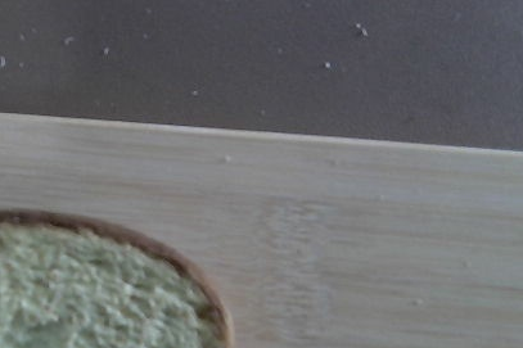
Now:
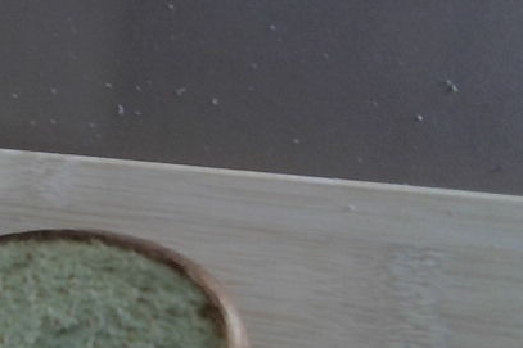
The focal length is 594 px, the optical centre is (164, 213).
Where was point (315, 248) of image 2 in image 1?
[188, 204]
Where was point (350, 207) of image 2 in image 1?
[225, 158]
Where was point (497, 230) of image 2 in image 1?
[383, 180]
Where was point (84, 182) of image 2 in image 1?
out of view
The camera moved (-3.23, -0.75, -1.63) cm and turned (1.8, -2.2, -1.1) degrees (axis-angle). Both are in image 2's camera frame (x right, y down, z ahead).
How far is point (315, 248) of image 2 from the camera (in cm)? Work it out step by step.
Match in image 1: (188, 204)
Lens distortion: small
Without the rotation = (188, 204) rotated by (-1.8, 2.2, 1.1) degrees = (211, 223)
Disparity in x = 211 - 315 = -104 px
Pixels from centre = 211 - 164 = 47 px
Depth = (focal length · move right - pixels from centre · move ahead) / disparity = (594 · (-3.23) - 47 · (-1.63)) / (-104) = (-1918.62 - (-76.61)) / (-104) = -1842.01 / (-104) = 17.7 cm
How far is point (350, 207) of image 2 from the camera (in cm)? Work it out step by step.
Match in image 1: (225, 158)
Lens distortion: small
Without the rotation = (225, 158) rotated by (-1.8, 2.2, 1.1) degrees = (249, 178)
Disparity in x = 249 - 350 = -101 px
Pixels from centre = 249 - 164 = 85 px
Depth = (focal length · move right - pixels from centre · move ahead) / disparity = (594 · (-3.23) - 85 · (-1.63)) / (-101) = (-1918.62 - (-138.55)) / (-101) = -1780.07 / (-101) = 17.6 cm
